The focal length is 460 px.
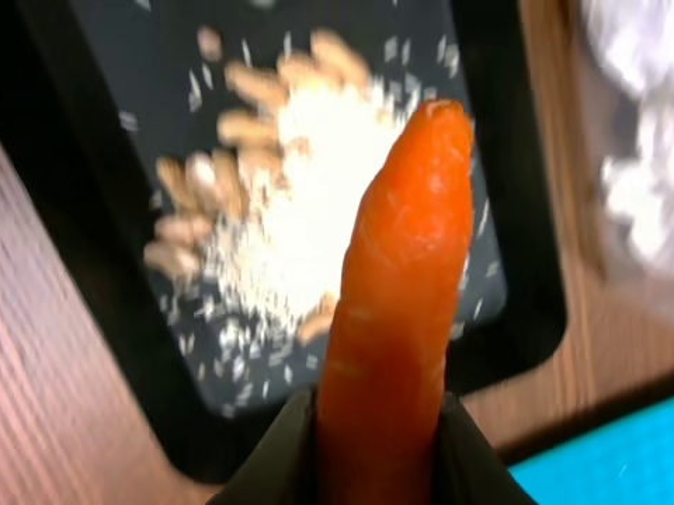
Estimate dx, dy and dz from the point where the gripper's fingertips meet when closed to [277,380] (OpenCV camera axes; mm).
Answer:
(-37, 31, 140)

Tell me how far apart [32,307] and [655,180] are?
0.30m

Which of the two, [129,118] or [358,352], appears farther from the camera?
[129,118]

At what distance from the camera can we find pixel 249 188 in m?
0.20

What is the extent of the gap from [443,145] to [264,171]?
0.448ft

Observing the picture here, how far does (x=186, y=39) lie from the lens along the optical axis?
0.19 meters

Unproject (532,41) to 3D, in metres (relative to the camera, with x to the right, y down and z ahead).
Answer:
(0.094, -0.101, 0.210)

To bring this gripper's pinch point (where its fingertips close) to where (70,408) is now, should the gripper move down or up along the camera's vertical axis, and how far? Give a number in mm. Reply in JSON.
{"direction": "down", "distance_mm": 40}

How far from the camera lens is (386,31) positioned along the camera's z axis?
197 mm

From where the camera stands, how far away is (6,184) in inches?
7.74

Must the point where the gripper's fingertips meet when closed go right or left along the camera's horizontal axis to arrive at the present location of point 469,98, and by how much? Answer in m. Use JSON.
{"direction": "right", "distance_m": 0.055}

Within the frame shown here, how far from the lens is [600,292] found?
25.2 centimetres

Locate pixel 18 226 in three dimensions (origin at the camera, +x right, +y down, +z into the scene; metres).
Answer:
(-0.133, -0.011, 0.201)

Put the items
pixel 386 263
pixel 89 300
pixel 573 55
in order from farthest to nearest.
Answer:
pixel 573 55 > pixel 89 300 > pixel 386 263

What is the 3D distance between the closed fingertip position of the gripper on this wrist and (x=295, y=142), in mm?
134

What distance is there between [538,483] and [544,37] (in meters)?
0.26

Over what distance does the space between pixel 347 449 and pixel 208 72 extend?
16.8 centimetres

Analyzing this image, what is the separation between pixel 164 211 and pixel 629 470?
32.9 cm

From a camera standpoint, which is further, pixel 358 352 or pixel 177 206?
pixel 177 206

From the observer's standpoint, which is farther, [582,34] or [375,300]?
[582,34]

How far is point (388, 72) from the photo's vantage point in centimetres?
20.1

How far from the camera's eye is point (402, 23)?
0.645 ft

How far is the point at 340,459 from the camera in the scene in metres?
0.08

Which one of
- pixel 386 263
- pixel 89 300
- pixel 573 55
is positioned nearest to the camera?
pixel 386 263

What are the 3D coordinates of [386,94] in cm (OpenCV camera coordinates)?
(2.3, -7.1, 20.3)

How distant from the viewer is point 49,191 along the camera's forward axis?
0.598 feet

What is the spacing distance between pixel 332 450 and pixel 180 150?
6.22 inches
